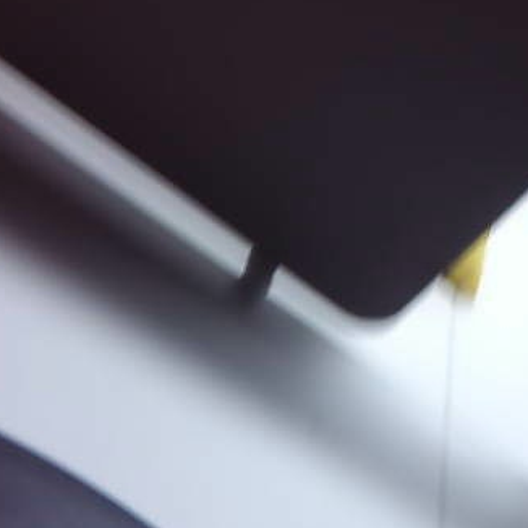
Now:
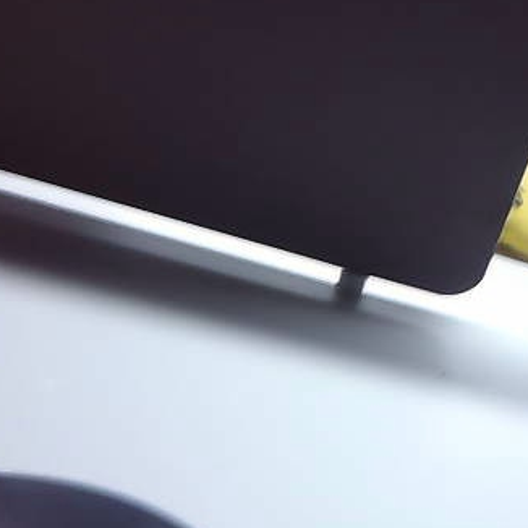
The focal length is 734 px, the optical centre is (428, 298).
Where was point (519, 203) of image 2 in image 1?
hidden
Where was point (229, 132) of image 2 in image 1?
[183, 88]
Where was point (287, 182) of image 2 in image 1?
[229, 165]
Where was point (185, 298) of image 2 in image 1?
[65, 255]
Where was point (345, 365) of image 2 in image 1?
[218, 394]
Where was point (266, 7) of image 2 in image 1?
out of view
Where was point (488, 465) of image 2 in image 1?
out of view
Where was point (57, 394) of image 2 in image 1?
out of view
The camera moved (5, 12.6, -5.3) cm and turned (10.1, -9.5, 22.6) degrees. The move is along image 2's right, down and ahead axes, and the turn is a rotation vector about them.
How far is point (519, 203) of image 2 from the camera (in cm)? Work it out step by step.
Same point in image 1: hidden, so can't triangulate
Depth ≈ 80.2 cm
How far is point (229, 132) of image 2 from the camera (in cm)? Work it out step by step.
Same point in image 1: (183, 88)
Lens distortion: small
Without the rotation = (183, 88) rotated by (-10.1, 9.5, -22.6) degrees = (281, 305)
Parallax in y = 305 − 132 = 173 px
Pixels from centre = 305 − 298 = 7 px
Depth = (focal length × move down − pixels from centre × move ahead) ÷ parallax = (734 × 12.6 − 7 × (-5.3)) ÷ 173 = (9248.4 − (-37.1)) ÷ 173 = 9285.5 ÷ 173 = 53.7 cm
